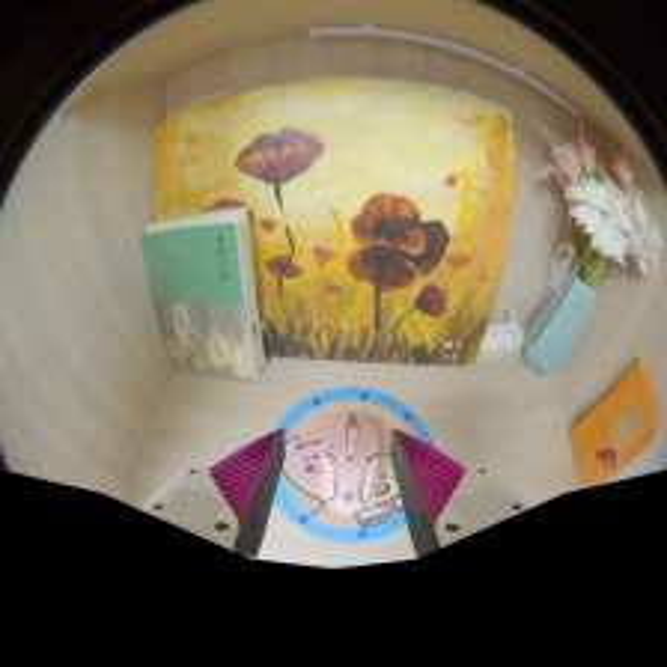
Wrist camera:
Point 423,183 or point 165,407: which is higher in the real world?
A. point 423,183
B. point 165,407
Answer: A.
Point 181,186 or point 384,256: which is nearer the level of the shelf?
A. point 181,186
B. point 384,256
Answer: B.
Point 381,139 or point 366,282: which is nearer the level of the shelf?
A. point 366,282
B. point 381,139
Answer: A.
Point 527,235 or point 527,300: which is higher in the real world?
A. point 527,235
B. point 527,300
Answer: A.
